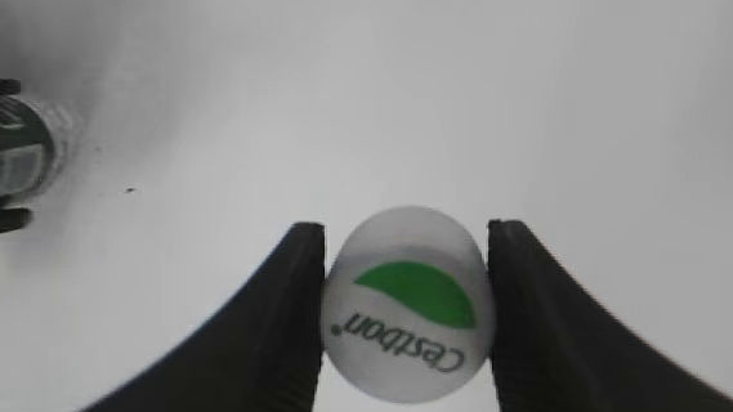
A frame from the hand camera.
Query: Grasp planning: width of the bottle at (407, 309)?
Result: 2.8 centimetres
